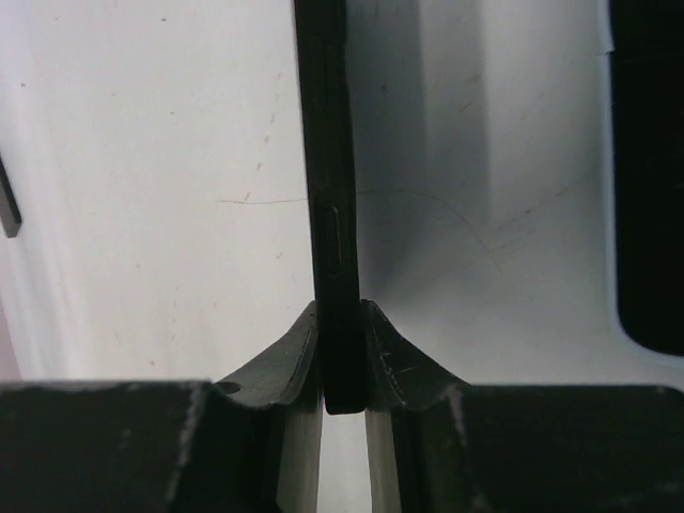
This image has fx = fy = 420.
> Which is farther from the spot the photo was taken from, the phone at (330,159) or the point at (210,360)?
the point at (210,360)
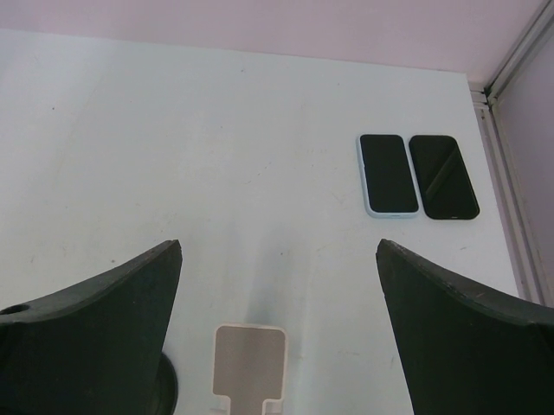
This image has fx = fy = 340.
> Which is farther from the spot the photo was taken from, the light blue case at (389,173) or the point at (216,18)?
the point at (216,18)
